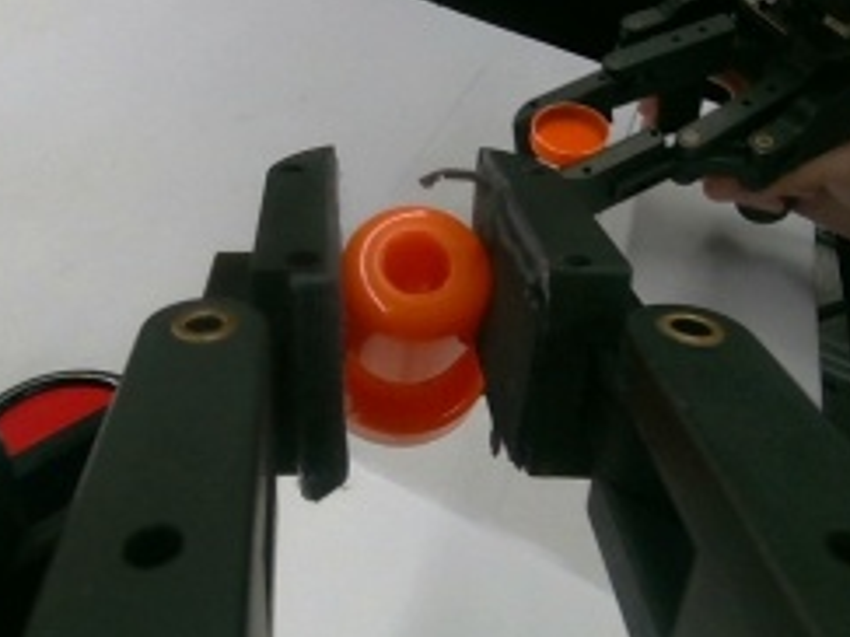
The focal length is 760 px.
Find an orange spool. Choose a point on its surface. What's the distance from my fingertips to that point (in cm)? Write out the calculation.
Where the fingertips would meet: pixel (387, 254), depth ≈ 10.8 cm
Orange spool: pixel (418, 278), depth ≈ 10.1 cm
Forward = object depth - fingertip depth = 10.1 - 10.8 = -0.7 cm
Right of the fingertips ≈ 0.4 cm
Down from the fingertips ≈ 0.3 cm
Straight-line distance = √(forward² + right² + down²) = √((-0.7)² + 0.4² + 0.3²) = 0.9 cm
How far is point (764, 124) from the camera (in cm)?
25.4
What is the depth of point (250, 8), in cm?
45.4
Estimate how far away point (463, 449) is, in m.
0.262
